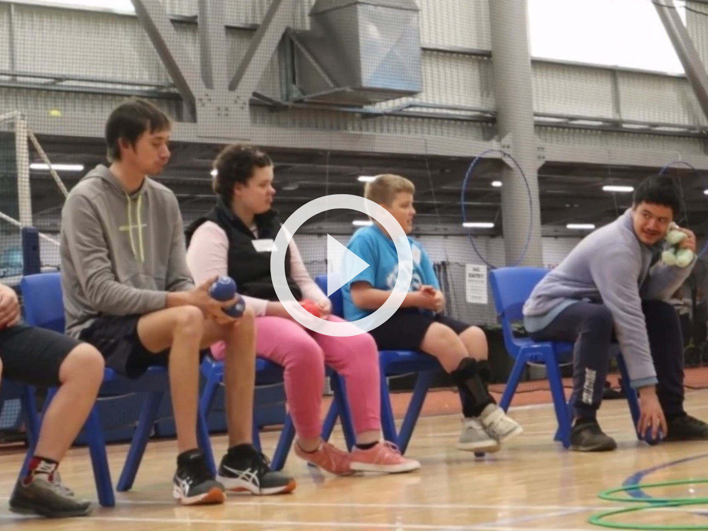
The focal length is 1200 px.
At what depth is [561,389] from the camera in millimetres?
4129

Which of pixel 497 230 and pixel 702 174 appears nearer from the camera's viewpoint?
pixel 702 174

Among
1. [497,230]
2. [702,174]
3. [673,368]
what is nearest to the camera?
[673,368]

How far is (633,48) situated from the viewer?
12.9 metres

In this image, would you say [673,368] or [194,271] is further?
[673,368]

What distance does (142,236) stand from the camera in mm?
3201

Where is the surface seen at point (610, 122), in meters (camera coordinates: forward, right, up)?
(12.75, 2.71, 1.52)

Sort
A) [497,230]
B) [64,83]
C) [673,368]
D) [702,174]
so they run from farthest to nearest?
[497,230] → [702,174] → [64,83] → [673,368]

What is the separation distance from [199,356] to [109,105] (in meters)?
6.49

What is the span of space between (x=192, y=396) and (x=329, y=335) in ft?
2.07

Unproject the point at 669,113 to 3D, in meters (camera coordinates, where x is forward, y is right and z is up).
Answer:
(13.22, 3.45, 1.66)

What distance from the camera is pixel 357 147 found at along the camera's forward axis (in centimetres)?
1009

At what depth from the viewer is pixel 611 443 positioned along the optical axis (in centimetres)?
378

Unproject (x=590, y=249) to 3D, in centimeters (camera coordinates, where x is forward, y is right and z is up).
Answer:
(406, 80, 5)

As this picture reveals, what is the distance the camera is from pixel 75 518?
284 centimetres

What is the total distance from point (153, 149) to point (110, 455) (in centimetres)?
273

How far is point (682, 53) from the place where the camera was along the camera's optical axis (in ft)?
39.5

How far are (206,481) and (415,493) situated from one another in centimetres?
51

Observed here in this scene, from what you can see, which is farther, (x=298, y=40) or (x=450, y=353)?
(x=298, y=40)

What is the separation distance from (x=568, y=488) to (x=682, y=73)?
1132 cm

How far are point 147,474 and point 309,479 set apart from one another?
33.7 inches

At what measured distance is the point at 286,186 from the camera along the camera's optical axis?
519 inches

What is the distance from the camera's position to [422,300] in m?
3.77
